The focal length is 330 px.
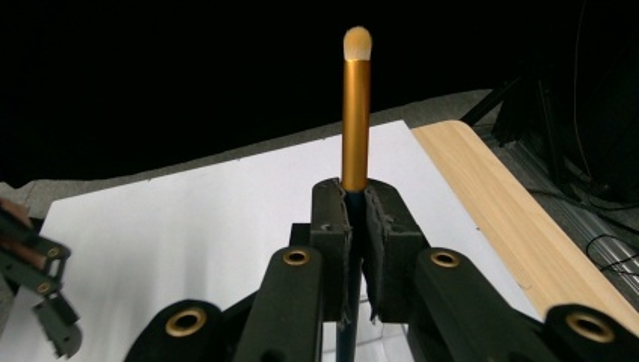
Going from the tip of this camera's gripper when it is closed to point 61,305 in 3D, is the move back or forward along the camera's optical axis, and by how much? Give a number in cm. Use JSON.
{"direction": "forward", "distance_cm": 10.3}

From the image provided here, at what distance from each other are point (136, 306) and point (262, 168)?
219 mm

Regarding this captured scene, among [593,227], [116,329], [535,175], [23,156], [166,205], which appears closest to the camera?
[116,329]

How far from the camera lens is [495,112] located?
1.46 meters

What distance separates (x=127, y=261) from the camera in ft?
1.22

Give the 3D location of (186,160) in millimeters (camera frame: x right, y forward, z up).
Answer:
(-463, 1136, 72)

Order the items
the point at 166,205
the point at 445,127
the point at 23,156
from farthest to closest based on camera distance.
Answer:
the point at 23,156, the point at 445,127, the point at 166,205

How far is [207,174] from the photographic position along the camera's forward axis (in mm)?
454

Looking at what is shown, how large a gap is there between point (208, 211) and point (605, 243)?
1307 millimetres

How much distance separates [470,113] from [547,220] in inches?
39.98

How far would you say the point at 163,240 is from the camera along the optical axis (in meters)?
0.39

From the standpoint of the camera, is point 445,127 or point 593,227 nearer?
point 445,127

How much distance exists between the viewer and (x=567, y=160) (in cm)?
126.1

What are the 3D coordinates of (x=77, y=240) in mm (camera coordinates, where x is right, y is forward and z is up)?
(-295, 396, -72)

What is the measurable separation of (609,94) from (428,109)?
0.60m

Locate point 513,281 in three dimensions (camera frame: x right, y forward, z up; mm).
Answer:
(191, 321, -99)

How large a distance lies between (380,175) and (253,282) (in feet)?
0.67

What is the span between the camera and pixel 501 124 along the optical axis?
138.1 centimetres

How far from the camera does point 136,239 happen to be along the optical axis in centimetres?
39.2

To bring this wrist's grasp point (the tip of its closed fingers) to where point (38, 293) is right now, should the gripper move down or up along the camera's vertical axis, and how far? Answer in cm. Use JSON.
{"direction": "down", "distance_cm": 6.6}

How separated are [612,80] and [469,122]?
1.427ft

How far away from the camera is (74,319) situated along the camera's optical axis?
218 millimetres

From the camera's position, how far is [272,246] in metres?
0.37

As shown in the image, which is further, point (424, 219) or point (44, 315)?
point (424, 219)

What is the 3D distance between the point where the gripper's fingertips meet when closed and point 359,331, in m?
0.23

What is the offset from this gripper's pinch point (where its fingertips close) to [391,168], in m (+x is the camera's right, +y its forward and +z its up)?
(0.086, 0.320, 0.024)

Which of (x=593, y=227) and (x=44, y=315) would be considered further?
(x=593, y=227)
